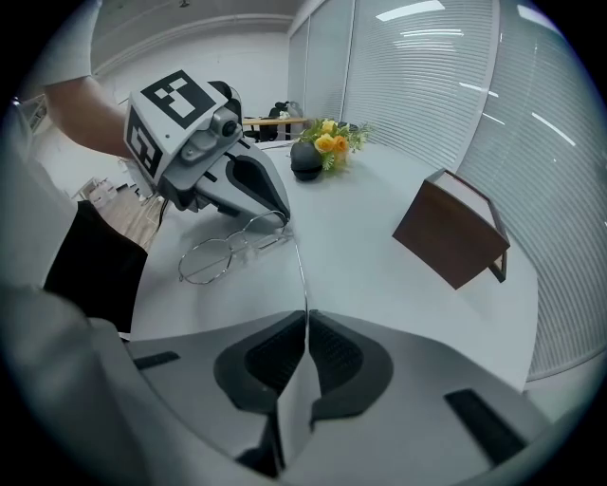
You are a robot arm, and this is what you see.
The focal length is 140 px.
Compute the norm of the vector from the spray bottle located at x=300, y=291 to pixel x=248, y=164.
I don't see any spray bottle in this image.
Point to any lenses, then give the depth in millimeters.
x=221, y=254, 170 mm
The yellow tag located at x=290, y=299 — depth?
This image doesn't seem to have a yellow tag in it.
If I'm looking through this camera, how far away is pixel x=332, y=180?
314 mm.
